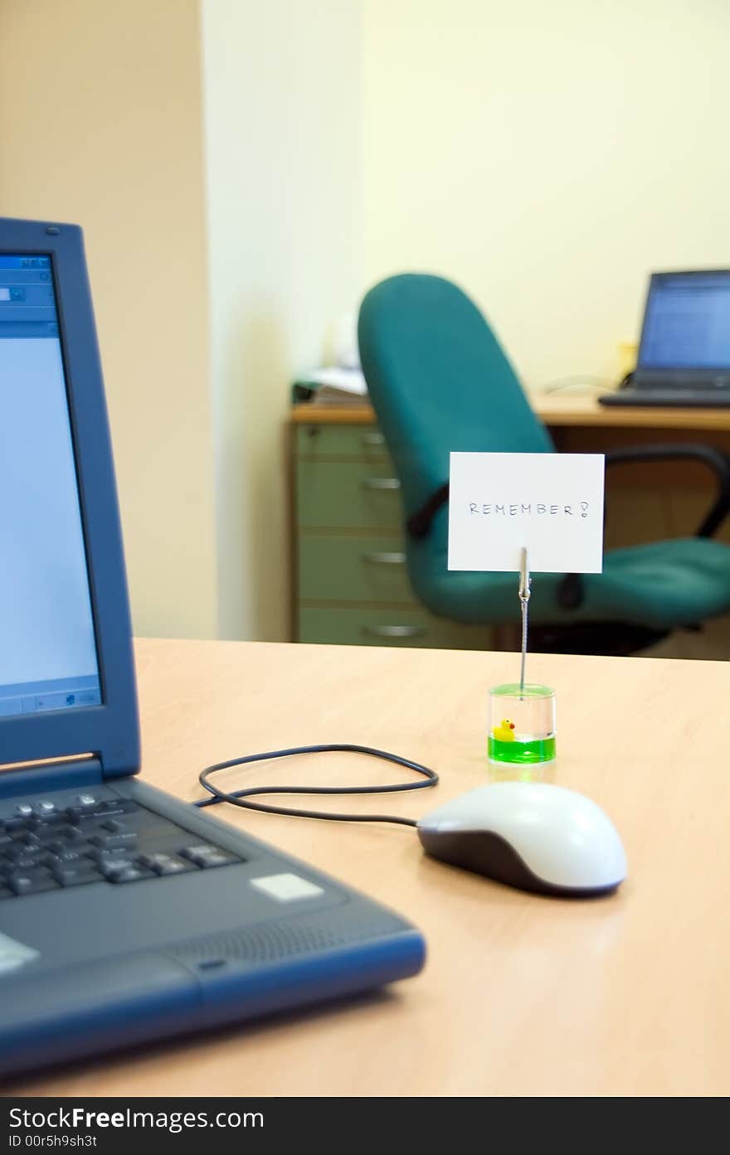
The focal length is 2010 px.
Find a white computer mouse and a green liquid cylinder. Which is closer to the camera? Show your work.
White computer mouse: at (529, 837), depth ≈ 94.5 cm
Green liquid cylinder: at (523, 749), depth ≈ 113.4 cm
Compare the depths: 94.5 < 113.4
Closer to the camera: white computer mouse
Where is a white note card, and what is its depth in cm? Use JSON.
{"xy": [526, 511], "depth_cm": 116.4}
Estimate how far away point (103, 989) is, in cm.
80.5
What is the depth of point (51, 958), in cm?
82.3
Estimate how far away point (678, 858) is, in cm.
99.1
